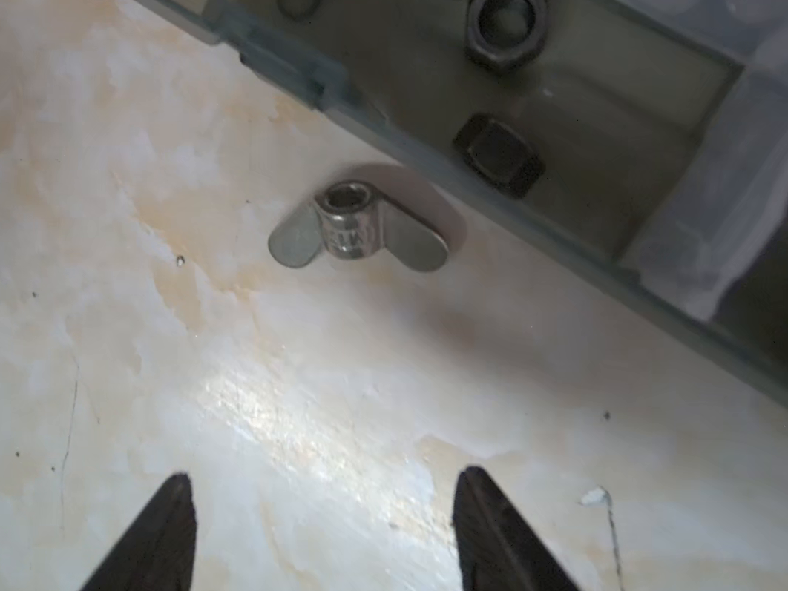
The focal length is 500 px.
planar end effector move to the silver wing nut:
Right 0.3 centimetres / up 2.3 centimetres.
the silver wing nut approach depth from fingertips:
6.2 centimetres.
